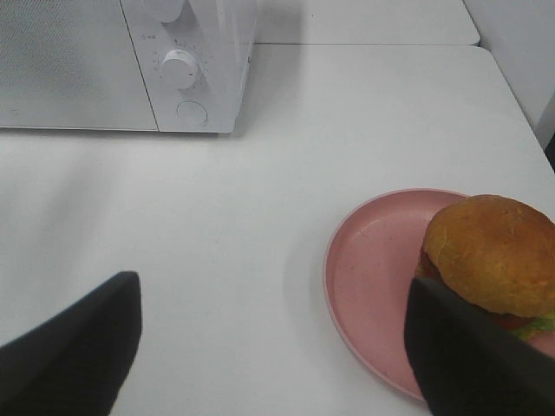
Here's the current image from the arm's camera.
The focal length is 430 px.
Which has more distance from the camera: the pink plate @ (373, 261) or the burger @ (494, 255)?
the pink plate
